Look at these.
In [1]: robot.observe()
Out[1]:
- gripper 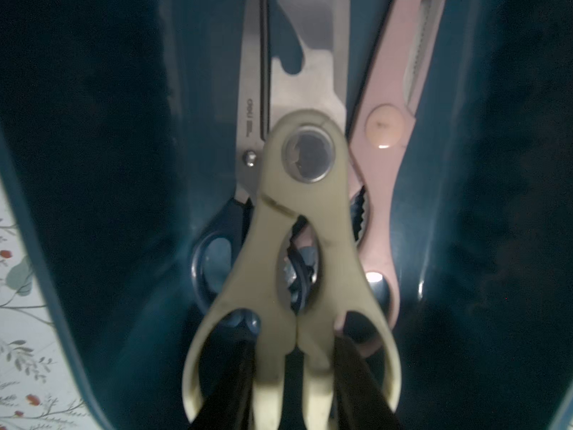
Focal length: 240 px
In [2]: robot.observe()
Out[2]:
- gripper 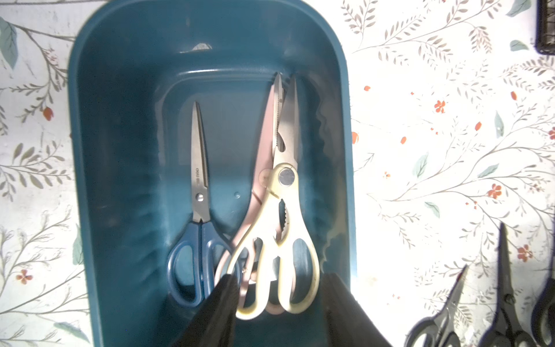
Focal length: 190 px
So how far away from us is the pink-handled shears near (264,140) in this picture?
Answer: approximately 17.7 cm
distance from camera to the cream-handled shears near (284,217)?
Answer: approximately 17.5 cm
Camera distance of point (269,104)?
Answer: approximately 17.8 cm
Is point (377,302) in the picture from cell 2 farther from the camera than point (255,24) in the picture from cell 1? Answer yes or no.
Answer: yes
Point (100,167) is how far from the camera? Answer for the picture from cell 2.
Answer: approximately 12.1 cm
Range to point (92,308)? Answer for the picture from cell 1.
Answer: approximately 8.8 cm
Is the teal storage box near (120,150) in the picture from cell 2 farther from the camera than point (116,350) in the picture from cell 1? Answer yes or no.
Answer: yes
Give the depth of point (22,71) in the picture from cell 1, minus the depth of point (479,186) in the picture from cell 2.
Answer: -14.3 cm
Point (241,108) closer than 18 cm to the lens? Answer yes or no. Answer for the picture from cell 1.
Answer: yes
